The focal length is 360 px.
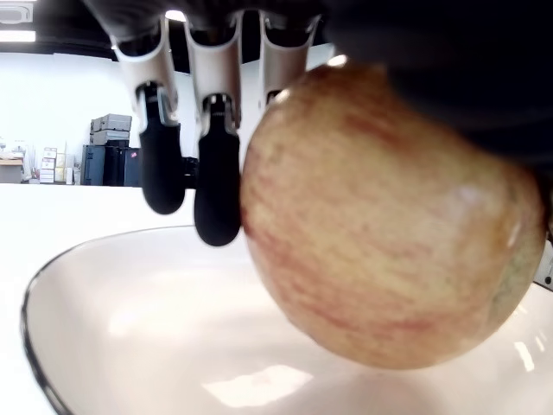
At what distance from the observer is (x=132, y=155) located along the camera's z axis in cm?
453.0
